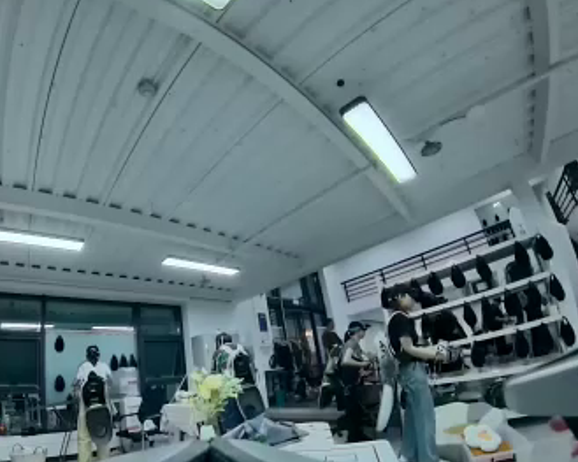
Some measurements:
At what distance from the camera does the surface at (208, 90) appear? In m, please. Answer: approximately 1.793 m
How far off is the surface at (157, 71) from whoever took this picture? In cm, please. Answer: approximately 153.5 cm
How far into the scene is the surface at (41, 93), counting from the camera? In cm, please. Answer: approximately 125.4 cm
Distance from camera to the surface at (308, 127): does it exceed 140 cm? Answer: yes
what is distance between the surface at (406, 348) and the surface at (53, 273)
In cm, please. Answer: approximately 451.7 cm
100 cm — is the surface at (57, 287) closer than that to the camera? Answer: no
